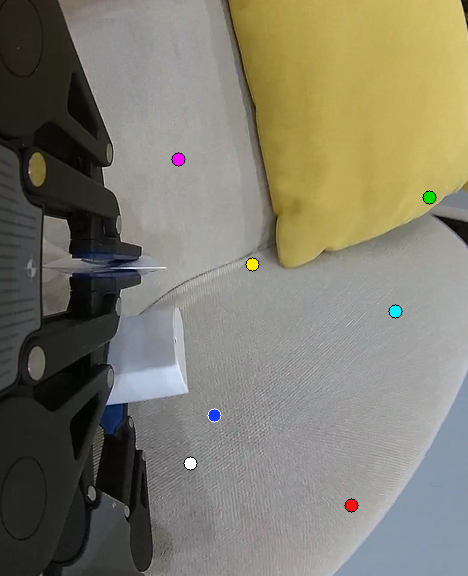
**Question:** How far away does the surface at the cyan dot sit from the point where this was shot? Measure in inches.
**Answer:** 13.4 in

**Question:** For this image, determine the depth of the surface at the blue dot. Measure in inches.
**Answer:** 9.8 in

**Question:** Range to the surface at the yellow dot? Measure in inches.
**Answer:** 15.1 in

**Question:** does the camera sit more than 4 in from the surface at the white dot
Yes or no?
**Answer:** yes

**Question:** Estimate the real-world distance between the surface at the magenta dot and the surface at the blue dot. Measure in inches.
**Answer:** 8.7 in

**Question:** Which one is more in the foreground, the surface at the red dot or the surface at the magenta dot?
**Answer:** the surface at the red dot

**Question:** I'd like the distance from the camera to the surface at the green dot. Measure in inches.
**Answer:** 14.1 in

